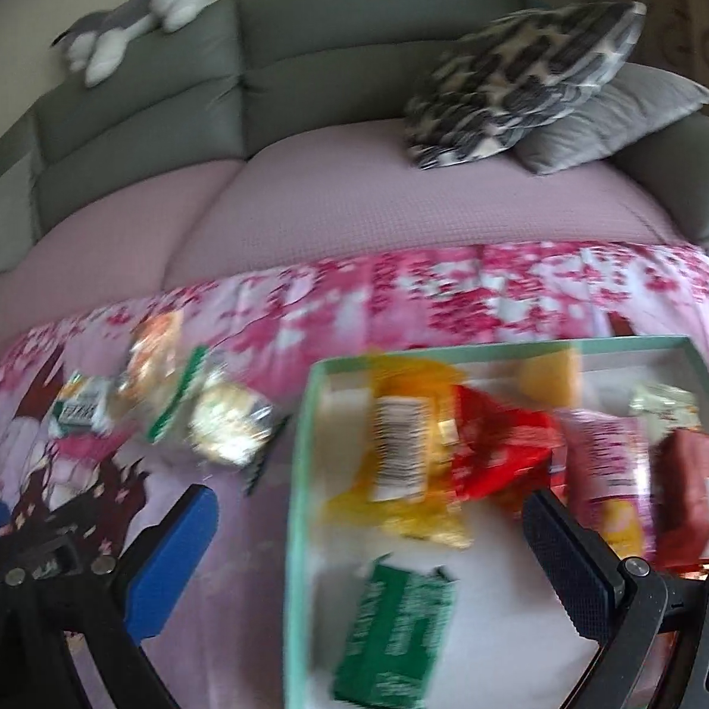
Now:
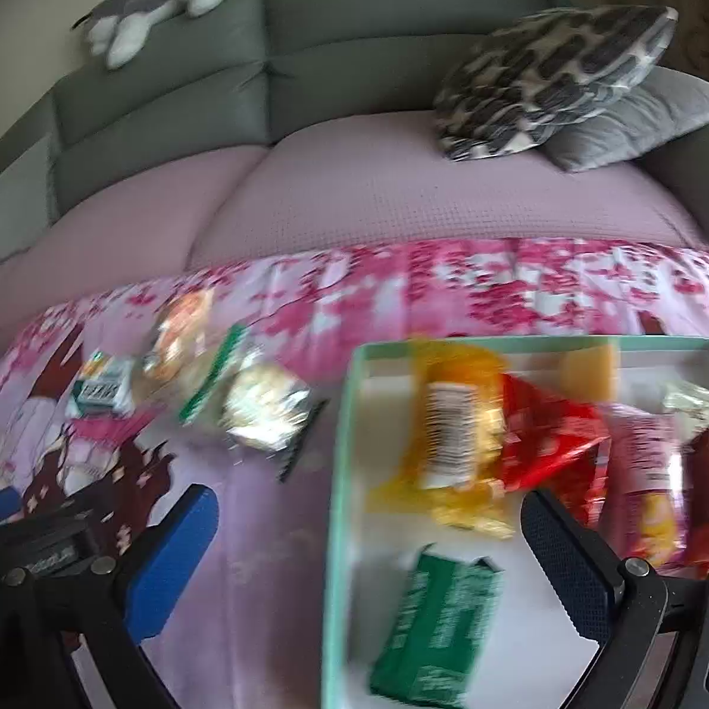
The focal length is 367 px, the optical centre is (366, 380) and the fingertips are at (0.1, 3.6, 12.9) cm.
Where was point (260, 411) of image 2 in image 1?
[223, 428]
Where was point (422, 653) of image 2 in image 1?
[380, 660]
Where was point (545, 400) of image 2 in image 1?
[497, 410]
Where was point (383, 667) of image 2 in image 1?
[342, 673]
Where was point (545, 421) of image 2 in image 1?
[495, 431]
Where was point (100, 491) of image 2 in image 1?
[83, 506]
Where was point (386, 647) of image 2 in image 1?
[345, 654]
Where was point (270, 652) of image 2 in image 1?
[241, 659]
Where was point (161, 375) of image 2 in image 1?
[134, 395]
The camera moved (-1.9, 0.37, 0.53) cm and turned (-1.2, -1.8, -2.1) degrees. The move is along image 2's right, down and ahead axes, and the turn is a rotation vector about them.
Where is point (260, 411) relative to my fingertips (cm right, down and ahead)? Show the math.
Match in image 1: (223, 428)
Lens distortion: too large to triangulate
Depth ≈ 20.1 cm
Right of the camera ≈ -6.0 cm
Down from the camera ≈ 1.8 cm
Offset = (right, down, depth) - fingertips = (-6.0, 1.8, 20.1) - (0.1, 3.6, 12.9) = (-6.1, -1.8, 7.2) cm
Between the fingers? no
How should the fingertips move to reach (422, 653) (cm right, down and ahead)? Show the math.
Match in image 1: (380, 660)
Lens distortion: too large to triangulate
Depth ≈ 12.4 cm
Right of the camera ≈ 2.4 cm
Down from the camera ≈ 11.7 cm
Offset = (right, down, depth) - fingertips = (2.4, 11.7, 12.4) - (0.1, 3.6, 12.9) = (2.3, 8.1, -0.5) cm
Between the fingers? no
